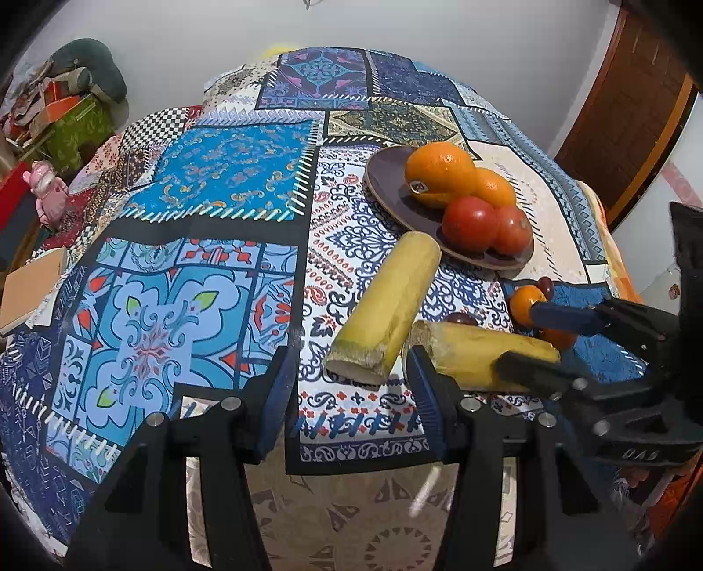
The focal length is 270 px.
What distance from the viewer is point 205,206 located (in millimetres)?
213

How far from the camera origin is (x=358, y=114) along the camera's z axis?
0.389 meters

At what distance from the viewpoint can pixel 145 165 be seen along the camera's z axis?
52.7 cm

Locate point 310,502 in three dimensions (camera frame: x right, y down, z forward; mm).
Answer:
(-20, 103, 95)

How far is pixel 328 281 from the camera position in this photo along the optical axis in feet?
0.595

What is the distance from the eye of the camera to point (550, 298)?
206 millimetres

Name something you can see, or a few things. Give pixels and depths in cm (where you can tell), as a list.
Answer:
- dark plate (396,207): 22.7 cm
- green box (73,128)
- wooden door (628,106)
- pink toy (46,193)

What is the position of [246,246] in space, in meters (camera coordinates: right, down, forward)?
(-0.079, -0.028, 0.190)

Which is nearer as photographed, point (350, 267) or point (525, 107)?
point (350, 267)

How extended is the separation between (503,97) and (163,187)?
1947mm

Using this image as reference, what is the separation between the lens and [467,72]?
3.664ft

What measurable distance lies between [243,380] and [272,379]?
0.158 ft

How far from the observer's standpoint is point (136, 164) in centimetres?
51.7

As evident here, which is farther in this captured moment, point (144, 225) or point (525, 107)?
point (525, 107)

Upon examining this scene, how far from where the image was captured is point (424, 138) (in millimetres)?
358

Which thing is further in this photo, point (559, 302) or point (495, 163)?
point (495, 163)

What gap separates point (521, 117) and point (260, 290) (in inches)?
84.80

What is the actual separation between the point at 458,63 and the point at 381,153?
147.9 cm
